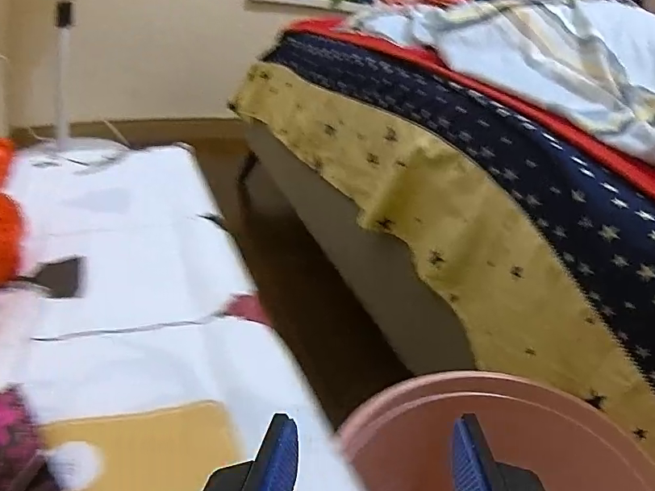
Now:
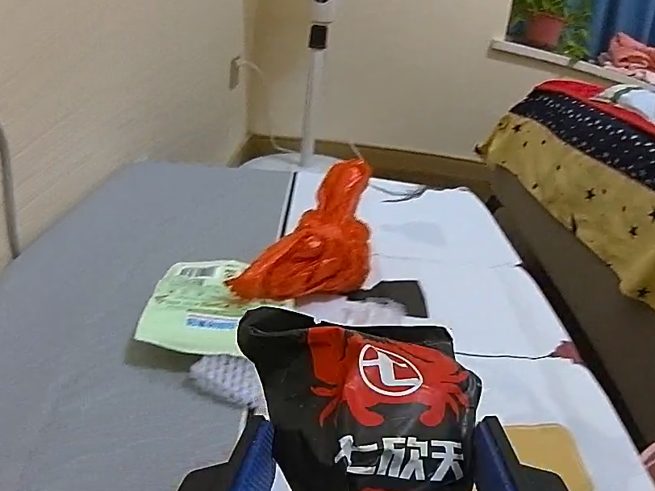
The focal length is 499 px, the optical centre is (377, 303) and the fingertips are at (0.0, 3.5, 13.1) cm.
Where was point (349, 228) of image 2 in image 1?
out of view
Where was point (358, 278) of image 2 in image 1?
[8, 266]
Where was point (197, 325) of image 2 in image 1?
out of view
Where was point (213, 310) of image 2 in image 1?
out of view
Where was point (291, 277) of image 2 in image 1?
out of view
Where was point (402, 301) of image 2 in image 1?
[47, 283]
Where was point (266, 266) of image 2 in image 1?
out of view
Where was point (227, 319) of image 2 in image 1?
out of view
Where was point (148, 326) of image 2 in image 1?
out of view
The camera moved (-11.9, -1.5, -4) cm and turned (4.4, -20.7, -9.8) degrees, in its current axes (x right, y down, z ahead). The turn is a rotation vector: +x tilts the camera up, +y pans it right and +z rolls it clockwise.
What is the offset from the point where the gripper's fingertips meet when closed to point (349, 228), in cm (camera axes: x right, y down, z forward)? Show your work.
In image 1: out of view, so can't triangulate
Estimated depth ≈ 38.2 cm
Right of the camera = (x - centre x) * depth / focal length = (349 - 377) * 38.2 / 499 = -2.1 cm
Down from the camera = (y - centre y) * depth / focal length = (228 - 303) * 38.2 / 499 = -5.7 cm
From the fingertips = (right, down, depth) - fingertips = (-2.1, -5.7, 38.2) - (0.0, 3.5, 13.1) = (-2.1, -9.2, 25.1) cm
Is that point where the fingertips would close? no
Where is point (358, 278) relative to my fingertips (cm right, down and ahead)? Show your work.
In image 1: (8, 266)
Lens distortion: too large to triangulate
Estimated depth ≈ 38.9 cm
Right of the camera = (x - centre x) * depth / focal length = (358 - 377) * 38.9 / 499 = -1.5 cm
Down from the camera = (y - centre y) * depth / focal length = (278 - 303) * 38.9 / 499 = -1.9 cm
From the fingertips = (right, down, depth) - fingertips = (-1.5, -1.9, 38.9) - (0.0, 3.5, 13.1) = (-1.5, -5.4, 25.8) cm
Is that point where the fingertips would close? no
